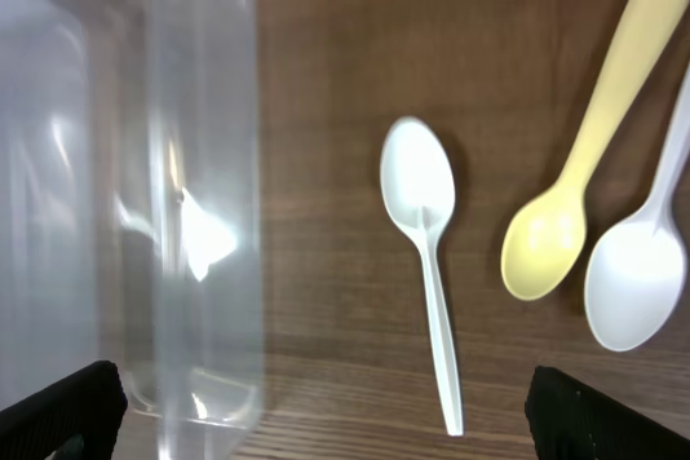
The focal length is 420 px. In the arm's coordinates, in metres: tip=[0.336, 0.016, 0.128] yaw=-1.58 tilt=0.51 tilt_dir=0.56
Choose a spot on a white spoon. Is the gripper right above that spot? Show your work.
White spoon: pixel (428, 246)
Going straight down, the gripper lands at: (399, 293)
Offset right in the picture ~ 0.016 m
Offset up in the picture ~ 0.026 m
Picture right, in the arm's axes = (cos(yaw), sin(yaw)) = (cos(-1.58), sin(-1.58)) = (-0.009, -1.000)
Picture up, in the arm's axes = (-sin(yaw), cos(yaw)) = (1.000, -0.009)
Move = offset right * picture right + offset up * picture up = 0.016 * (-0.009, -1.000) + 0.026 * (1.000, -0.009) = (0.026, -0.016) m
New position = tip + move = (0.336, 0.016) + (0.026, -0.016) = (0.362, 0.000) m
Length of the move = sqrt(0.026**2 + (-0.016)**2) = 0.031 m
Lined up (within 0.02 m)? 0.031 >= 0.02, so no
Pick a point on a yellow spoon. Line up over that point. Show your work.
Yellow spoon: pixel (574, 168)
Going straight down, the gripper lands at: (399, 293)
Offset right in the picture ~ 0.082 m
Offset up in the picture ~ 0.064 m
Picture right, in the arm's axes = (cos(yaw), sin(yaw)) = (cos(-1.58), sin(-1.58)) = (-0.009, -1.000)
Picture up, in the arm's axes = (-sin(yaw), cos(yaw)) = (1.000, -0.009)
Move = offset right * picture right + offset up * picture up = 0.082 * (-0.009, -1.000) + 0.064 * (1.000, -0.009) = (0.063, -0.083) m
New position = tip + move = (0.336, 0.016) + (0.063, -0.083) = (0.399, -0.067) m
Length of the move = sqrt(0.063**2 + (-0.083)**2) = 0.104 m
Already lined up (within 0.02 m)? 0.104 >= 0.02, so no
